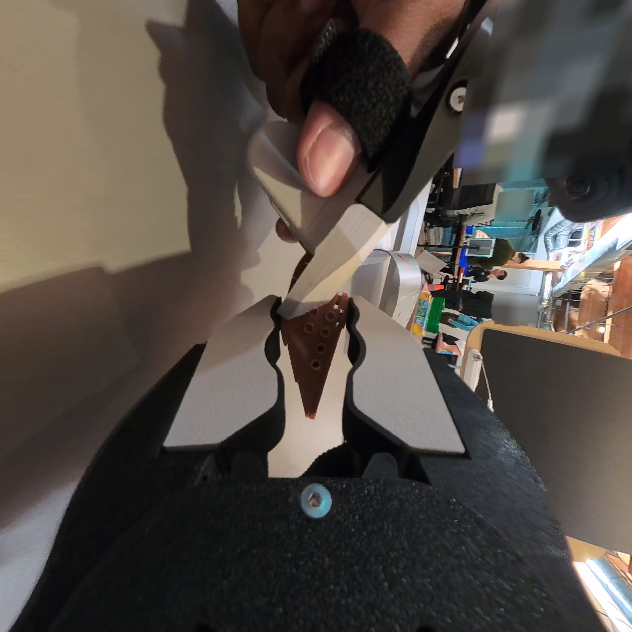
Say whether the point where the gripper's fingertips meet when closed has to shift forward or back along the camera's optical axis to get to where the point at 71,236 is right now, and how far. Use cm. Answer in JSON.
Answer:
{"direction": "back", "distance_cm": 5.1}

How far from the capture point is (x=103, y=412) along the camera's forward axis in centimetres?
11.2

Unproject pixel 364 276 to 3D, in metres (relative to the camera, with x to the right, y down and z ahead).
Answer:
(0.066, -0.054, 0.360)

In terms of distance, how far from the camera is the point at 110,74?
0.10 m

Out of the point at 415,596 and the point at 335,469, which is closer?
the point at 415,596

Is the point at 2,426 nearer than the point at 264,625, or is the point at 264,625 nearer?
the point at 264,625

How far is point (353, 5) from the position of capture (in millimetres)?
84

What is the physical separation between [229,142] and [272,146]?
61 mm

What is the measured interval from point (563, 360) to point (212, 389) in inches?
22.56

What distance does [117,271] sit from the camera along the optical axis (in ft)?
0.35

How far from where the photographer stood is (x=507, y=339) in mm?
462

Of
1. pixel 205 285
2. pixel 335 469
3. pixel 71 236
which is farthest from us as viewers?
pixel 335 469

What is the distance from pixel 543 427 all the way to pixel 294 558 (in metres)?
0.56

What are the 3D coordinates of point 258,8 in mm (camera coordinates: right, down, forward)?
(-22, -115, 99)

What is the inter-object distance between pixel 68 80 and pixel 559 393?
0.63 metres

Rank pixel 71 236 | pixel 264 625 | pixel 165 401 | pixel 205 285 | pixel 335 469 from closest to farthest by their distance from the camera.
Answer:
pixel 264 625 < pixel 165 401 < pixel 71 236 < pixel 205 285 < pixel 335 469

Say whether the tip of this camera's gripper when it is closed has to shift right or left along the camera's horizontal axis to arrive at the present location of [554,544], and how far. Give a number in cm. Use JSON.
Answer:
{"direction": "right", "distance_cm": 4.4}

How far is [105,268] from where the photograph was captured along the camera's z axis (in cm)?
10.4

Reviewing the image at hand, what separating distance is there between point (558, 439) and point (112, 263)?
607 mm

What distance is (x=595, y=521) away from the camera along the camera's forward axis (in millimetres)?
401

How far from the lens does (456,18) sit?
83 mm

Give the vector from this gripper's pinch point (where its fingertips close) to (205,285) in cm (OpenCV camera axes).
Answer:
(-6.0, -0.8, 0.1)

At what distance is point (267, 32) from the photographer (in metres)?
0.10

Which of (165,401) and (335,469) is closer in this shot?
(165,401)

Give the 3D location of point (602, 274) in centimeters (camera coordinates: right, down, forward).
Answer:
(506.5, -74.1, 468.2)

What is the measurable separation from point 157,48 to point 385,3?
3.53 inches

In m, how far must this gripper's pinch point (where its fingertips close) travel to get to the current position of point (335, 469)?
0.12
